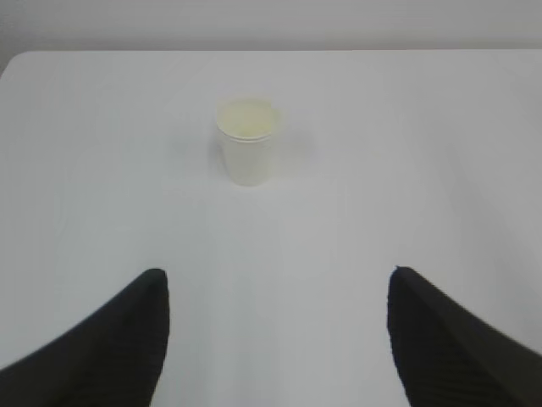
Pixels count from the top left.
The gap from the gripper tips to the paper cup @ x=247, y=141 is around 320 millimetres.
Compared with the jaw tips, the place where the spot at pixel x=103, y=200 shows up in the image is higher.
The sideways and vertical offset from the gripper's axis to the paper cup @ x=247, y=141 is 28 millimetres to the left and 34 millimetres down.
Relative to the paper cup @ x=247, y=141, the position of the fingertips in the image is lower.
